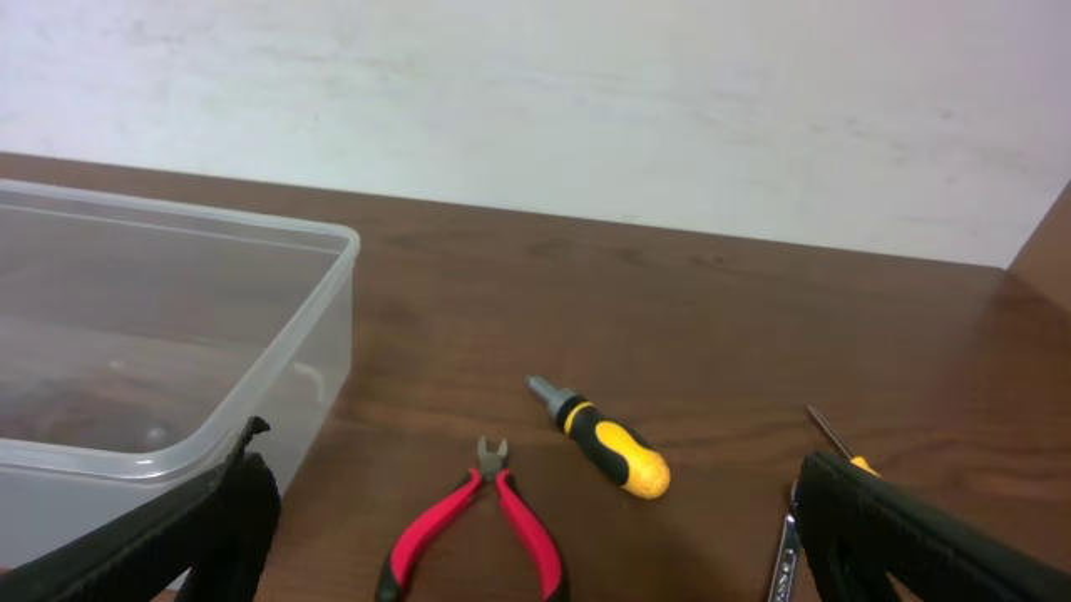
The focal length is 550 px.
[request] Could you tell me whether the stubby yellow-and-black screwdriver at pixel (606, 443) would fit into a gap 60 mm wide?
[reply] Yes
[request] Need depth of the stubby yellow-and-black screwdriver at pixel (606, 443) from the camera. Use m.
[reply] 0.300 m, roughly.
